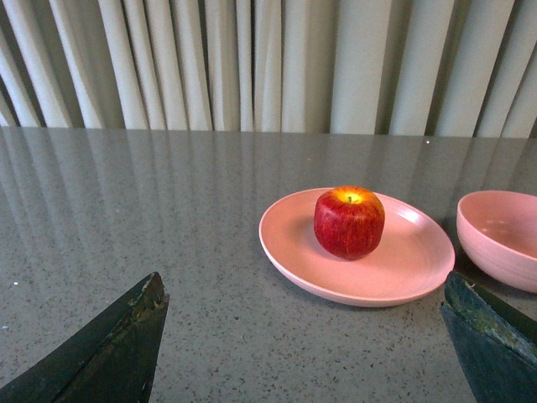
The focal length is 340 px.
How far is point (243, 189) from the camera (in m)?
0.487
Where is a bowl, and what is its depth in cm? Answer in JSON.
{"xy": [497, 220], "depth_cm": 37.3}
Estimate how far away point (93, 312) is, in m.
0.279
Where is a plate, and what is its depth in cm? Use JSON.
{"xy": [411, 262], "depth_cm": 33.5}
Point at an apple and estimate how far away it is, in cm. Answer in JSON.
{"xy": [349, 216], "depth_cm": 30.3}
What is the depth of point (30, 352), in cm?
24.6
